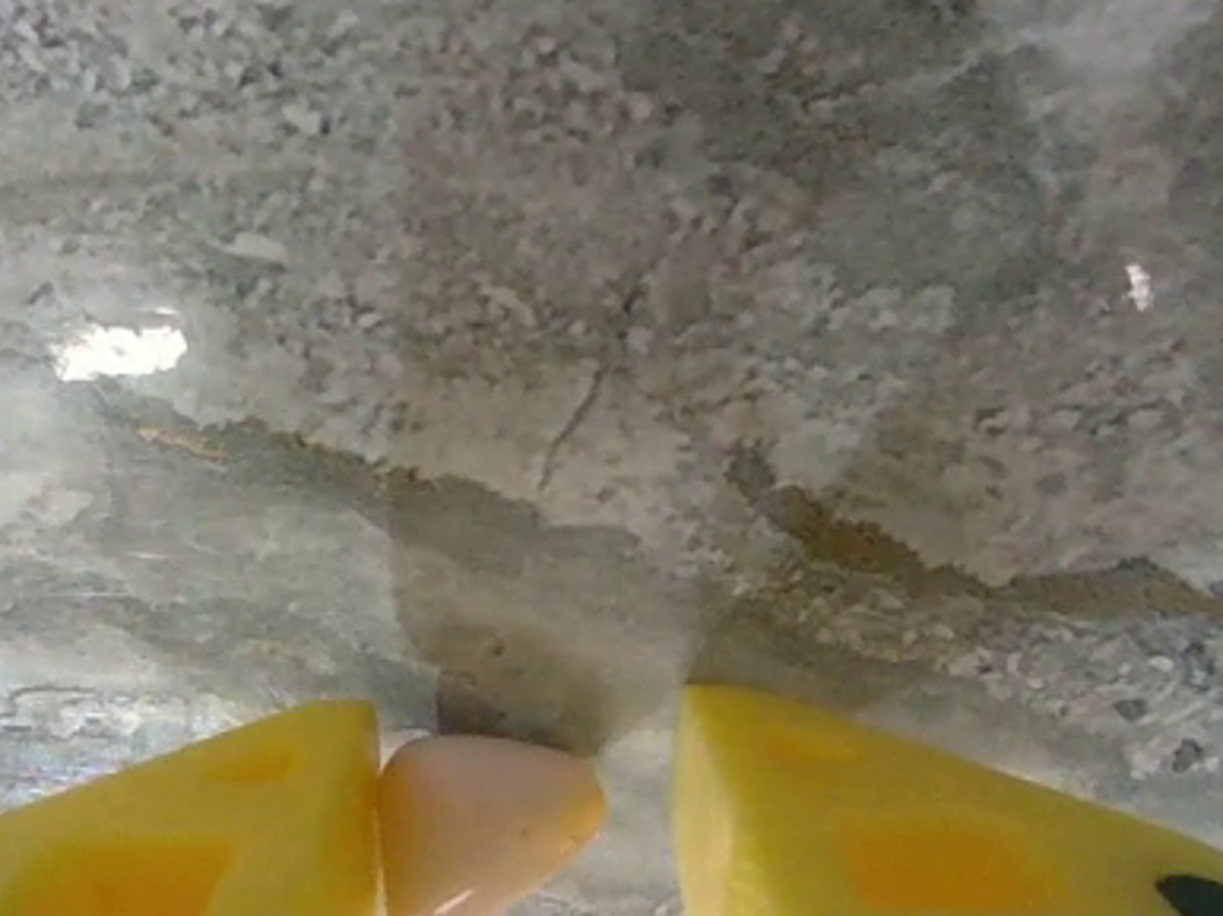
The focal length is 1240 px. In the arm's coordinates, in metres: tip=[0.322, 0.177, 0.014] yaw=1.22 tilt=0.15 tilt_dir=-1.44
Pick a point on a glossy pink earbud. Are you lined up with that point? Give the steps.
Glossy pink earbud: at (483, 835)
Going straight down, the gripper lands at: (528, 752)
Offset right in the picture ≈ -0.002 m
Offset up in the picture ≈ -0.002 m
Picture right, in the arm's axes = (cos(yaw), sin(yaw)) = (cos(1.22), sin(1.22)) = (0.344, 0.939)
Picture up, in the arm's axes = (-sin(yaw), cos(yaw)) = (-0.939, 0.344)
Move = offset right × picture right + offset up × picture up = -0.002 × (0.344, 0.939) + (-0.002) × (-0.939, 0.344) = (0.001, -0.003) m
Goal = tip + move = (0.322, 0.177) + (0.001, -0.003) = (0.323, 0.174) m
Length of the move = √(0.001² + (-0.003)²) = 0.003 m
Lined up (within 0.02 m)? 0.003 < 0.02, so yes
